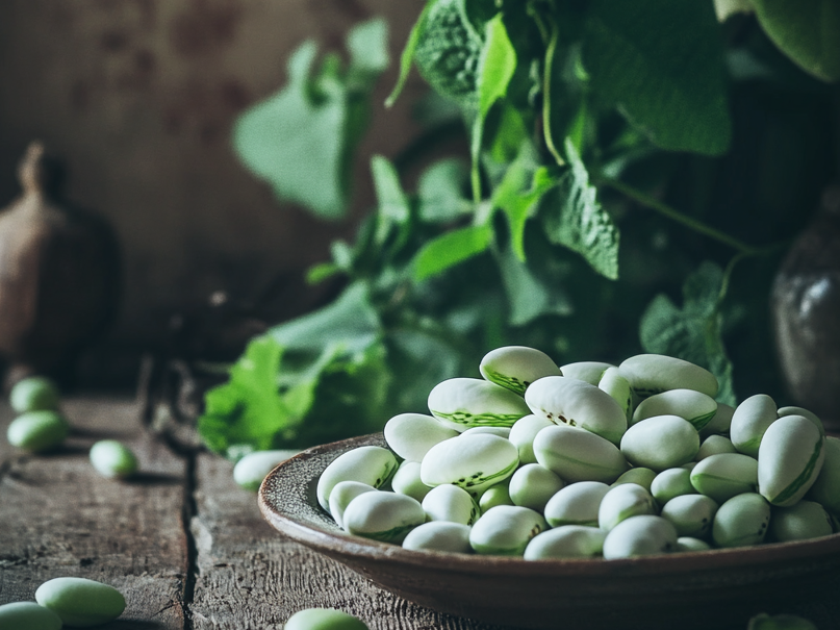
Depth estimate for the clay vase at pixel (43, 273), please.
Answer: 0.620 metres
